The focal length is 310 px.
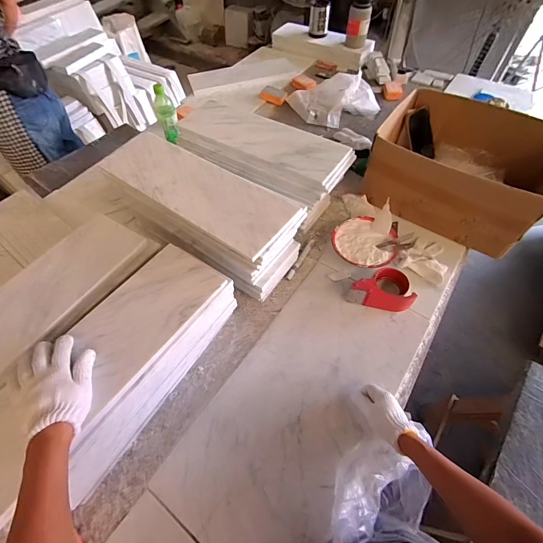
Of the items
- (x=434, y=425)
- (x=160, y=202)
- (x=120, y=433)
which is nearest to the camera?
(x=120, y=433)

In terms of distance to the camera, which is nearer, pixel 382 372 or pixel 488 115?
pixel 382 372

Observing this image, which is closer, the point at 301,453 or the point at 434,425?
the point at 301,453

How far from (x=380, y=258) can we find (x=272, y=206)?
31.8 centimetres

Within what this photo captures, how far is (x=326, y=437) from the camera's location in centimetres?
58.3

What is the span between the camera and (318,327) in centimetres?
70.3

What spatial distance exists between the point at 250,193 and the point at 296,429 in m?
0.475

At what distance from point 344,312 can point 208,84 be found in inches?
50.76

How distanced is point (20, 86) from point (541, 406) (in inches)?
79.12

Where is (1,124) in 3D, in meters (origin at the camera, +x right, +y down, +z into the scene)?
(-1.113, -0.604, 1.276)

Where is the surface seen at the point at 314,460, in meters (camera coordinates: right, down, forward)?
(0.080, 0.354, 0.561)

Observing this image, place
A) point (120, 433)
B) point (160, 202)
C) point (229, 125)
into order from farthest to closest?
point (229, 125) > point (160, 202) > point (120, 433)

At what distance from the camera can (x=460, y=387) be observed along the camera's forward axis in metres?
1.440

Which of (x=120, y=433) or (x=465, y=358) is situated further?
(x=465, y=358)

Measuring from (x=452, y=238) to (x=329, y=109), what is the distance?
68.7cm

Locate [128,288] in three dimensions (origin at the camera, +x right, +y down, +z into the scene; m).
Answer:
(-0.263, 0.033, 0.559)

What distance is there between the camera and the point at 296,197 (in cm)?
75.6

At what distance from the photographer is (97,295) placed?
22.73 inches

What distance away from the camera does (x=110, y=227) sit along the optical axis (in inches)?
25.65

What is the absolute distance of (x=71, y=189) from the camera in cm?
98.7

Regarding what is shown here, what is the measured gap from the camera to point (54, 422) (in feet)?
1.274

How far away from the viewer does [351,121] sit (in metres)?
1.177

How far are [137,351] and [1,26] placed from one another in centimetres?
154.6
